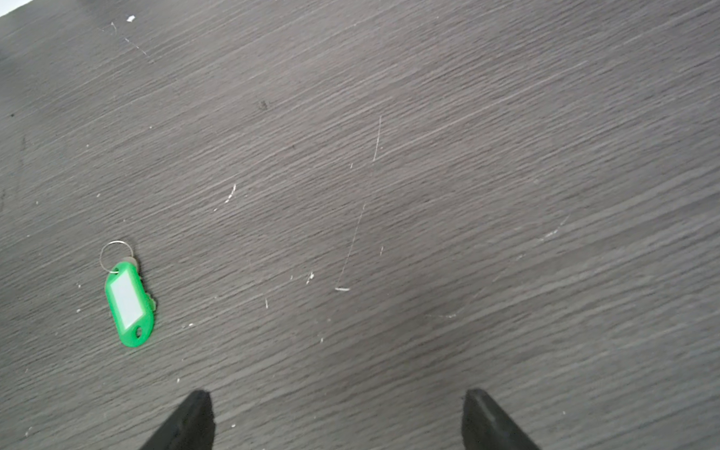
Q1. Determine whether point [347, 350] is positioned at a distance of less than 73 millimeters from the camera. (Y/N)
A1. N.

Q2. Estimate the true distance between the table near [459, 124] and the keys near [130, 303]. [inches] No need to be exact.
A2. 8 inches.

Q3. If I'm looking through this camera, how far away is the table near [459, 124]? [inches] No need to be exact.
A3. 8 inches.

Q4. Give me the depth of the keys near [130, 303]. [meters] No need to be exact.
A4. 0.20 meters.

